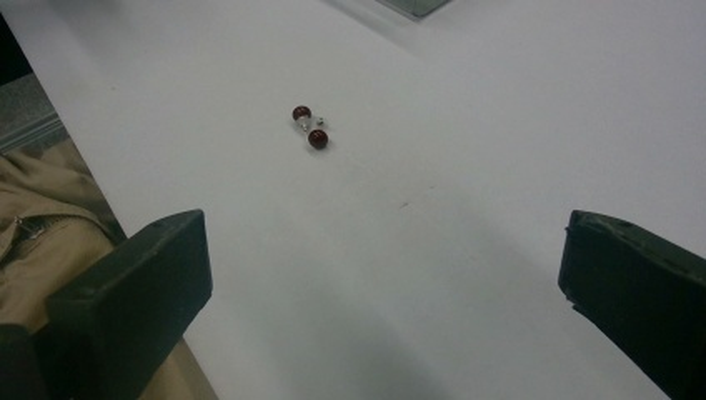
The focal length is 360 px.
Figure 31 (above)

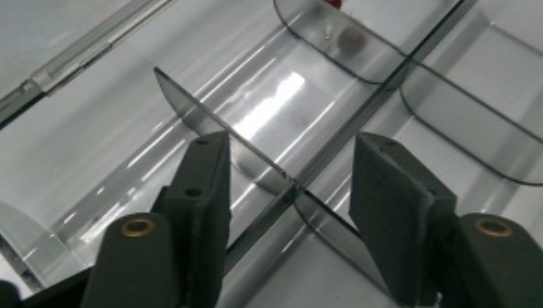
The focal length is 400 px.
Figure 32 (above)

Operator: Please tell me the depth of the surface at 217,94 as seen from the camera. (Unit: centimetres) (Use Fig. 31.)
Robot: 24.5 centimetres.
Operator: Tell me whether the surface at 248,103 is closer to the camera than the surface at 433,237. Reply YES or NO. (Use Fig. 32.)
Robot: NO.
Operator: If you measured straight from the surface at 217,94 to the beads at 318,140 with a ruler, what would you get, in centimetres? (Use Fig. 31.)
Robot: 9.0 centimetres.
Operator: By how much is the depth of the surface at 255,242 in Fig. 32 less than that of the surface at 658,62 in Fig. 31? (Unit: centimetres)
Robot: 10.1 centimetres.
